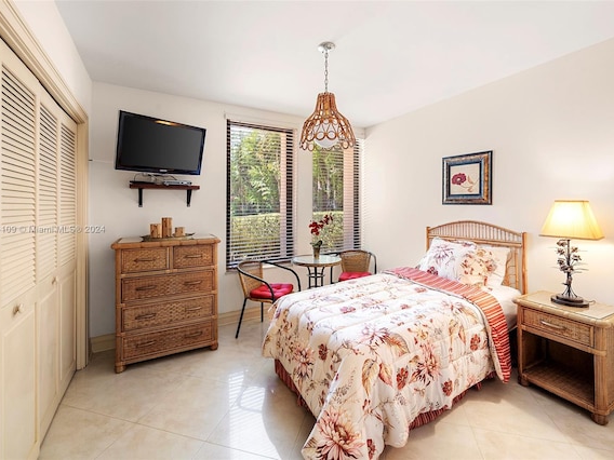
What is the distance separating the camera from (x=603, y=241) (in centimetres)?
229

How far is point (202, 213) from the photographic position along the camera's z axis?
353 cm

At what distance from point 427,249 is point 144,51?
11.1 ft

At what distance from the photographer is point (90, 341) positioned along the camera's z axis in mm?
2978

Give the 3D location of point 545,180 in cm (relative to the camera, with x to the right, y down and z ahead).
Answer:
(207, -43, 263)

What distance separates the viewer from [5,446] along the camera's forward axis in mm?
1335

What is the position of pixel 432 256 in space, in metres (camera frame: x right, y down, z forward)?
(1.29, 0.27, 3.13)

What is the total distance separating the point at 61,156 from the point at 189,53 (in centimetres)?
122

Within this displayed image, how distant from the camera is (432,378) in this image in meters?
1.92

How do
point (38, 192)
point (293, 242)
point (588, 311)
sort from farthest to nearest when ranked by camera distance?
point (293, 242) > point (588, 311) > point (38, 192)

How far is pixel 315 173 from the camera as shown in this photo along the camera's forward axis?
4311 mm

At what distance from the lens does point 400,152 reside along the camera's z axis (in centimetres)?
404

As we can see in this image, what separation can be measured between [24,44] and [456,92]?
136 inches

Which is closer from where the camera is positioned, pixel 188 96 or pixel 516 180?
pixel 516 180

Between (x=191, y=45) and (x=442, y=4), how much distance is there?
1.76 m

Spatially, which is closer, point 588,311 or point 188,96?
point 588,311

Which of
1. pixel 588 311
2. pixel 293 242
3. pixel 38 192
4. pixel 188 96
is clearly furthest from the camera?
pixel 293 242

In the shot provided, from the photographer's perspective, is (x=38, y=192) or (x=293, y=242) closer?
(x=38, y=192)

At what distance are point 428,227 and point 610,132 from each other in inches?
69.9

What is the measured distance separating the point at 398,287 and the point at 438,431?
3.60 feet

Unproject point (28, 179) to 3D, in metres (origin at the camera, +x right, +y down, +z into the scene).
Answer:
(-1.47, -0.27, 1.65)

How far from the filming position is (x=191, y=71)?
278 centimetres

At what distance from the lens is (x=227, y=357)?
9.59ft
